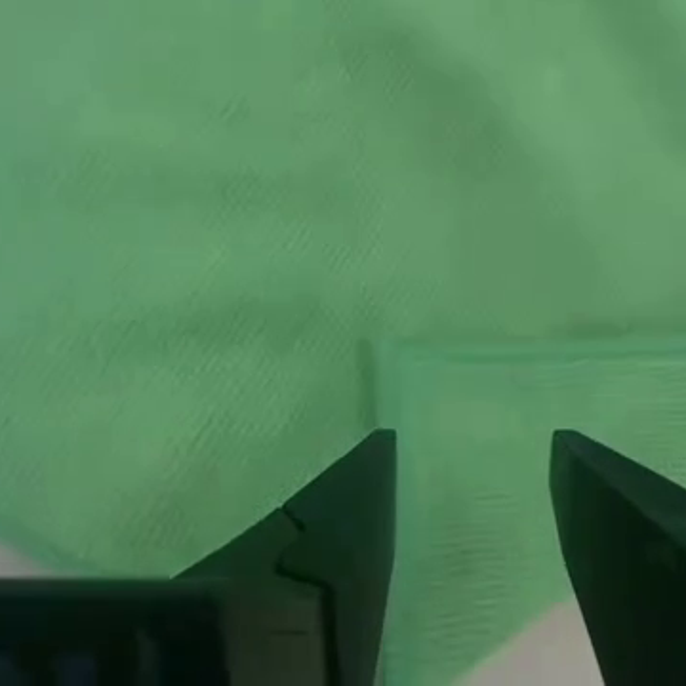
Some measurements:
- Gripper vs the lime green towel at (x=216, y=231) in the camera picture: move up or move down to point straight at it?
- up
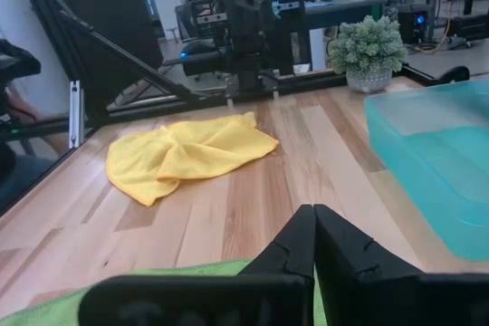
- Gripper vs the lime green towel at (x=56, y=312) in the camera picture: move up or move down to point straight at it?
- down
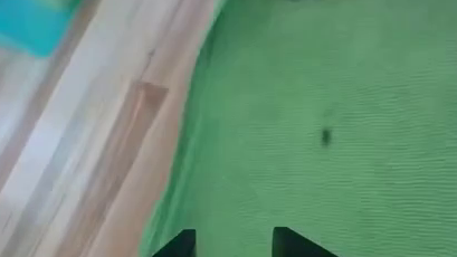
- Gripper vs the green towel at (x=348, y=143) in the camera picture: move up or move down to point straight at it?
- up
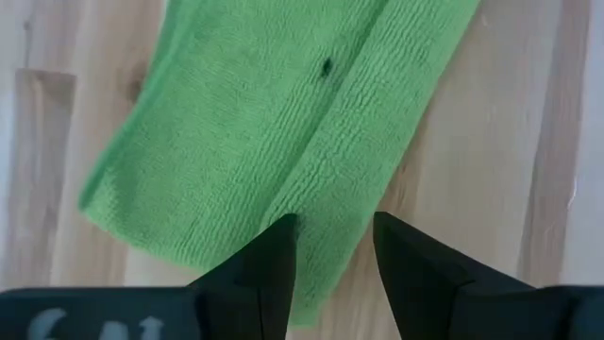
- Gripper vs the green towel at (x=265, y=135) in the camera picture: move up or move down to point straight at it?
- up
